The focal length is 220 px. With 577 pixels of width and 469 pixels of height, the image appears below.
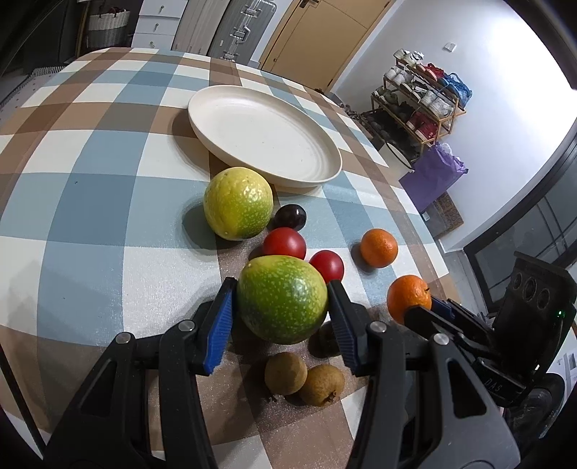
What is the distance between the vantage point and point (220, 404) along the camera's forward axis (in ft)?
0.337

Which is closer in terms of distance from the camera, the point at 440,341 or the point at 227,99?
the point at 440,341

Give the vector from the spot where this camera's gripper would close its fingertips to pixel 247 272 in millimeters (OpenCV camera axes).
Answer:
(-17, -12, -23)

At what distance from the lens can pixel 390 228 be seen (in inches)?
12.61

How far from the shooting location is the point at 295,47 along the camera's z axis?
6.542ft

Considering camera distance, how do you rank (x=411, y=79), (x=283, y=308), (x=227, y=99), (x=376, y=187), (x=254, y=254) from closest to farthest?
1. (x=283, y=308)
2. (x=254, y=254)
3. (x=227, y=99)
4. (x=376, y=187)
5. (x=411, y=79)

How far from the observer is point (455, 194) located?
1.358 metres

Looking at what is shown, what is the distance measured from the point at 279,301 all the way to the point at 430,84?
6.669 feet

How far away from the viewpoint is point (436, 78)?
3.629ft

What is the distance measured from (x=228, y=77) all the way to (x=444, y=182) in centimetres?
152.5

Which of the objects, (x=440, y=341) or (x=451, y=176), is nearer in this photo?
(x=440, y=341)

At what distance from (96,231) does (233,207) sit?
0.365ft

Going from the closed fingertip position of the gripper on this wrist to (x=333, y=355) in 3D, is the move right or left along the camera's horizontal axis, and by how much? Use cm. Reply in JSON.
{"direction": "right", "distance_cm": 3.9}

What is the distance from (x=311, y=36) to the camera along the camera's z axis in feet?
6.142

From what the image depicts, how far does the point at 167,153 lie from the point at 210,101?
121 mm

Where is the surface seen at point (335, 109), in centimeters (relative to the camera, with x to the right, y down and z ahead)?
(16.2, -35.6, 59.6)

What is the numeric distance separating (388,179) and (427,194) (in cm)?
124.2

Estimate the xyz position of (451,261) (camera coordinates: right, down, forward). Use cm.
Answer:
(162.4, 34.2, 165.7)

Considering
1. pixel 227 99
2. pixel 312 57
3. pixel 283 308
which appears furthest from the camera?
pixel 312 57

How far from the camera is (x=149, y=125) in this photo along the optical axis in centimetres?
21.0

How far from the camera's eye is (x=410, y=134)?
1.520 meters

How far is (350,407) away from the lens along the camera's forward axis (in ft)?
0.440

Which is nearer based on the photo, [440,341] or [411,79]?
[440,341]

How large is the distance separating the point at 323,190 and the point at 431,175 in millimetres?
1439

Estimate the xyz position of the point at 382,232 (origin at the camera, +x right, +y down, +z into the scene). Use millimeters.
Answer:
(113, 7, 234)

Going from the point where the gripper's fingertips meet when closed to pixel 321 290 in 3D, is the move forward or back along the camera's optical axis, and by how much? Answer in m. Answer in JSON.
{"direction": "back", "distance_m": 0.025}

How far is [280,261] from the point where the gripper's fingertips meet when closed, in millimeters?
28
